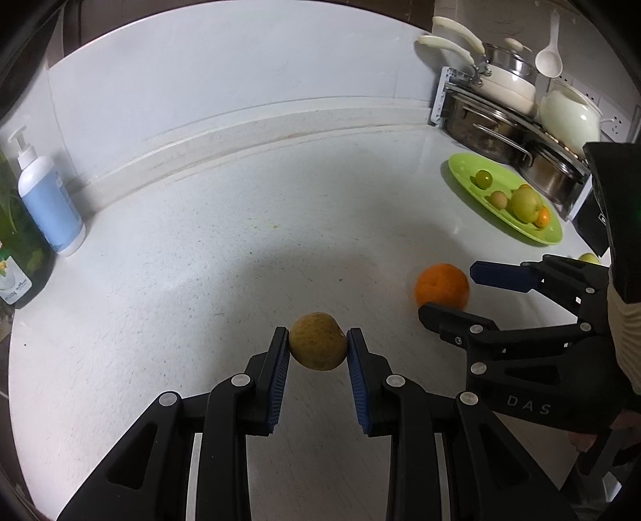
Which half of the photo would you search to find the part of the green plate near (464, 165), left or right?
Options: right | left
right
Would a gripper nudging the green plate near (464, 165) straight to the image's closest side edge push it right or left?
Options: left | right
right
